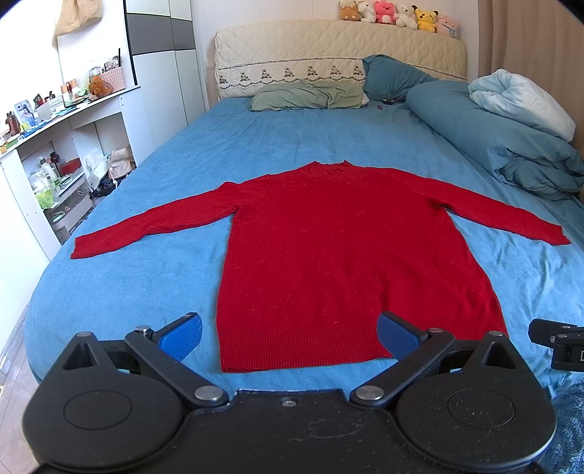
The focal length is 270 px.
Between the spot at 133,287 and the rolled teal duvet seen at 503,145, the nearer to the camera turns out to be the spot at 133,287.
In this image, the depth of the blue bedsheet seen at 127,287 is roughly four hundred eighteen millimetres.
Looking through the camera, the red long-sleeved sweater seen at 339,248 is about four hundred sixty-four millimetres away.
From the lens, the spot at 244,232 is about five hundred fourteen millimetres away.
